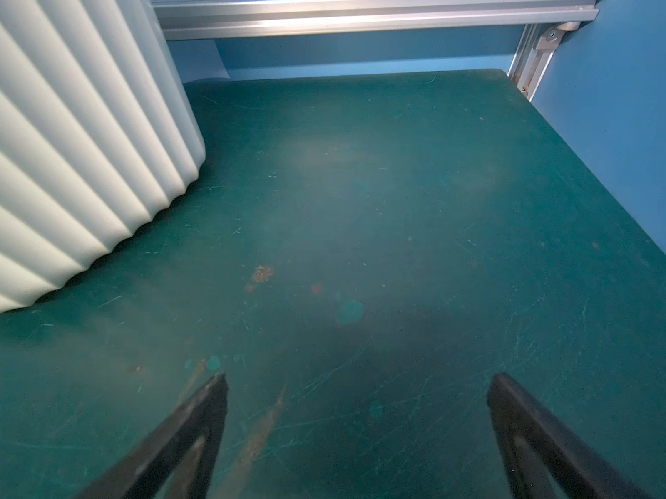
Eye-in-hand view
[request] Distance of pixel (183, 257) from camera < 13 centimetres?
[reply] No
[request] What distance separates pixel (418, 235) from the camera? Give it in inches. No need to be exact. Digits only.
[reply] 8
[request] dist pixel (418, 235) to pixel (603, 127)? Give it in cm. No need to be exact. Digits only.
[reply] 26
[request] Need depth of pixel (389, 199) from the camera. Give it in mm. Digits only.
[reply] 238
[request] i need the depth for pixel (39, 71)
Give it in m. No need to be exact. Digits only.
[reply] 0.13
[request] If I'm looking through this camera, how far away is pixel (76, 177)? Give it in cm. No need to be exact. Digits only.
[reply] 17
